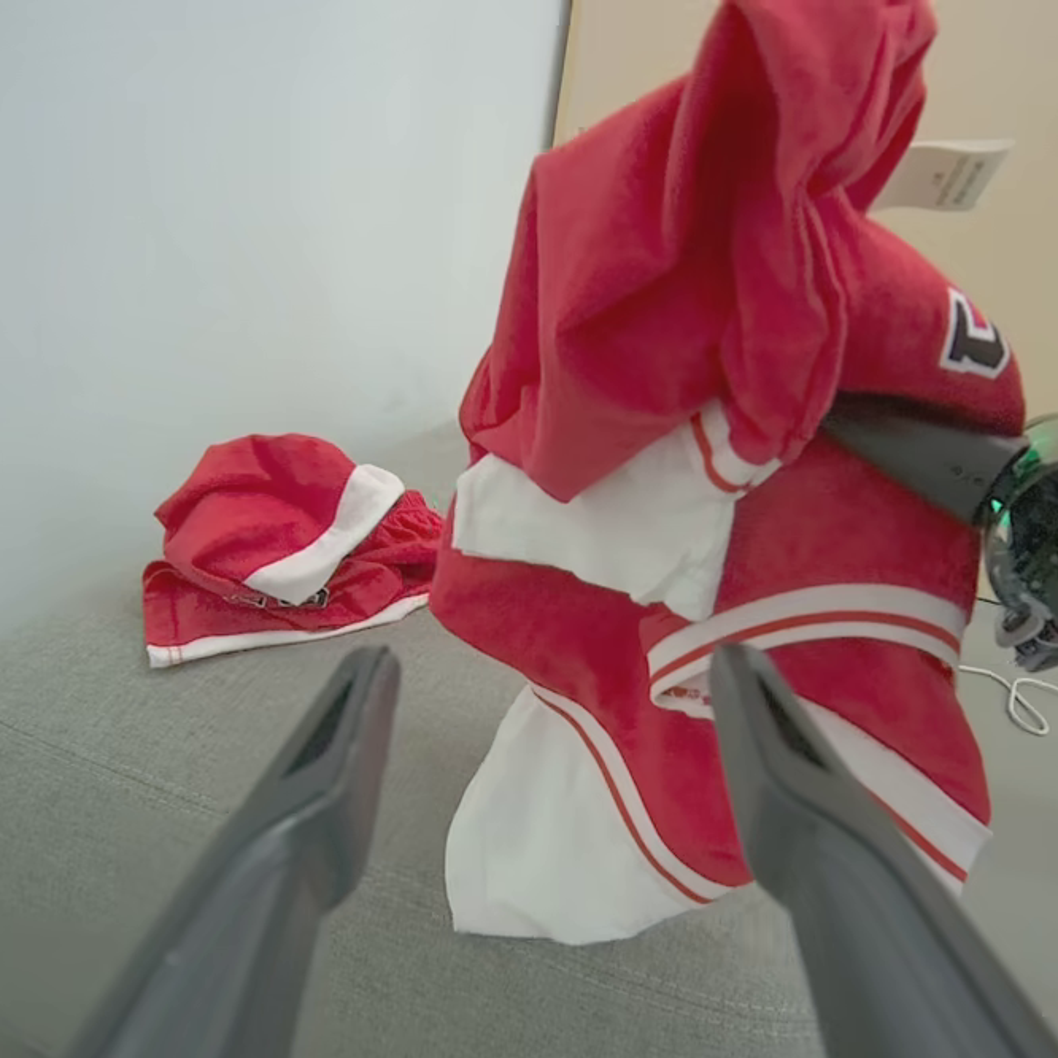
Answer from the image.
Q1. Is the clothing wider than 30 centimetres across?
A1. Nope.

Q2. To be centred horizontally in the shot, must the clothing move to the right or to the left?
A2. right

